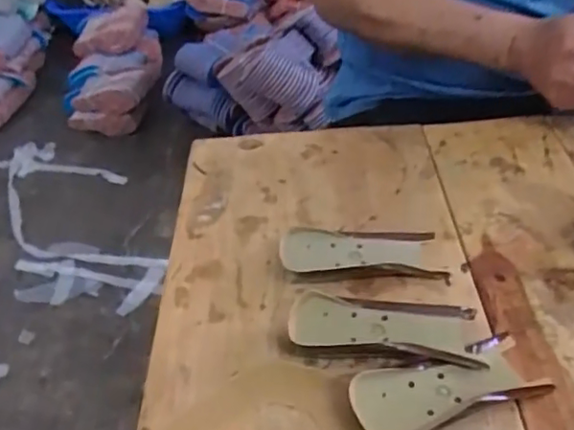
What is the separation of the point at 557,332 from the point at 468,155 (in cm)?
20.7

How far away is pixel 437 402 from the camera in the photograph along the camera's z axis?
363 millimetres

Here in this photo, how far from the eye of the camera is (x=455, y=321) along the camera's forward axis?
1.333 ft

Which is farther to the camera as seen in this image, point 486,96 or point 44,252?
point 44,252

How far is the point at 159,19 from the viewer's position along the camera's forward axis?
237.0 cm

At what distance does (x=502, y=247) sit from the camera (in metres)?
0.474

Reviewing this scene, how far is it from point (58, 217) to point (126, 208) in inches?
8.12

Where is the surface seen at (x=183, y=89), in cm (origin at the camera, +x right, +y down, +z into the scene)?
(-32.4, -39.2, 182.2)

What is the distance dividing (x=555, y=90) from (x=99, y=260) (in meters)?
1.204

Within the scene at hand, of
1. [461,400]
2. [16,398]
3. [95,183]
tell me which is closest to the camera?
[461,400]

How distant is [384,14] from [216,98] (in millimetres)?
1174

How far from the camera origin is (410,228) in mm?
497

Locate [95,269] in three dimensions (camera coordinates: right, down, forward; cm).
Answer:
(-47.7, 13.6, 145.8)

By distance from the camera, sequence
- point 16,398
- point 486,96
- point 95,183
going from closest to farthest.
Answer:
point 486,96 < point 16,398 < point 95,183

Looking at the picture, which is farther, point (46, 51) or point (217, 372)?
point (46, 51)

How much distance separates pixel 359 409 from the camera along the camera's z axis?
1.165ft

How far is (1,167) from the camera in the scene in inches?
69.42

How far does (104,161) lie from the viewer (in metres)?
1.806

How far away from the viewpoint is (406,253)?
46.4 centimetres

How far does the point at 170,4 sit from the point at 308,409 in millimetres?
2151

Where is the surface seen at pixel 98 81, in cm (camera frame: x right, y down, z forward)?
(-60.7, -42.8, 186.7)

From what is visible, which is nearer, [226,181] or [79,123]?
[226,181]

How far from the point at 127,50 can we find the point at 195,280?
65.84 inches
